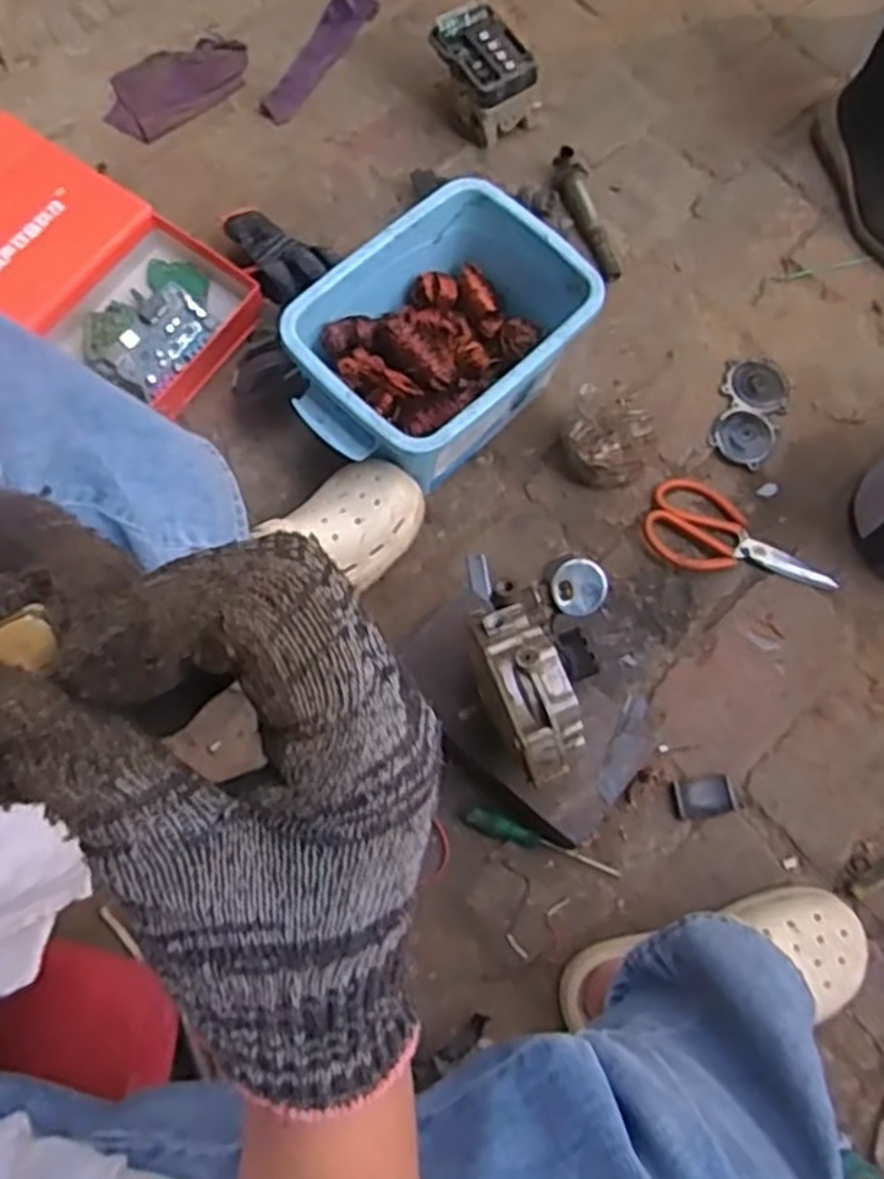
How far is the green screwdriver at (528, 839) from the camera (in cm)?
77.1
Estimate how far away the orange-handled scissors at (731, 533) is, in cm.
88.0
